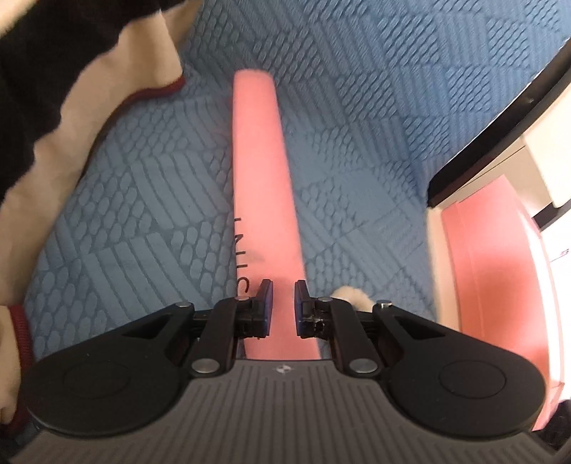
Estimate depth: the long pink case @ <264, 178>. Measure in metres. 0.179 m
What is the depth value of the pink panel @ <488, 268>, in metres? 0.291 m
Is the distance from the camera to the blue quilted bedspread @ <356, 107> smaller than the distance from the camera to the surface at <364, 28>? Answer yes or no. no
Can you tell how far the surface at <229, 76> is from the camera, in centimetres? 27.4 cm
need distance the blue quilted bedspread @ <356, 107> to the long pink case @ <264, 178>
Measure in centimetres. 19.3 cm
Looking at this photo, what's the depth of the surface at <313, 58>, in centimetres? 25.4 cm
